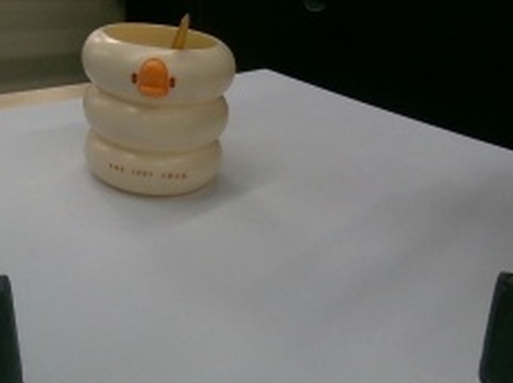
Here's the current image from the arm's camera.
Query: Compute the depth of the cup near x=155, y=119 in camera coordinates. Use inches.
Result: Approximately 12.2 inches
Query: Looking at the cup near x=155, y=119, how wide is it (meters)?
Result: Approximately 0.098 meters
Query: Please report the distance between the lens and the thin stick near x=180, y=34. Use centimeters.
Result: Approximately 29.0 centimeters
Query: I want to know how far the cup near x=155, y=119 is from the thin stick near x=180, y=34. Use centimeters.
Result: Approximately 5.2 centimeters
